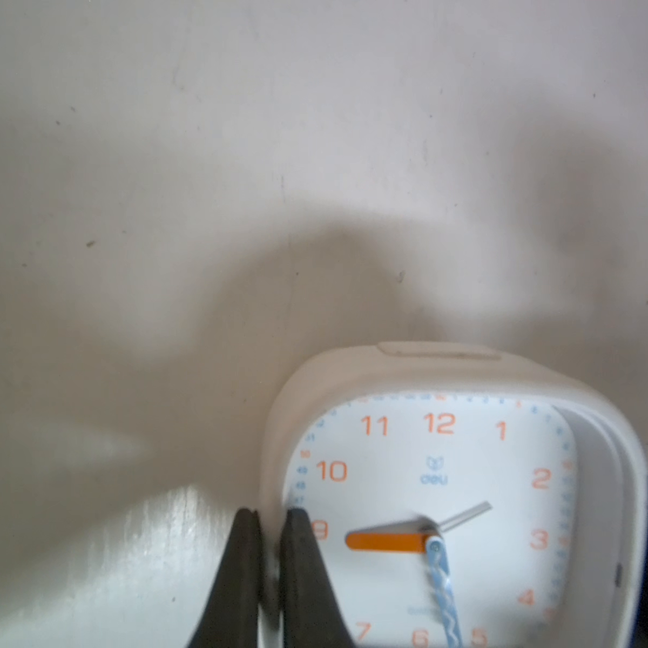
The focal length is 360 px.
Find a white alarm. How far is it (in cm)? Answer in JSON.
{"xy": [463, 471], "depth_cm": 11.1}
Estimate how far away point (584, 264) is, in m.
0.197
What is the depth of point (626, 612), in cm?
10.4
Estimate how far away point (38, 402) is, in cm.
8.8
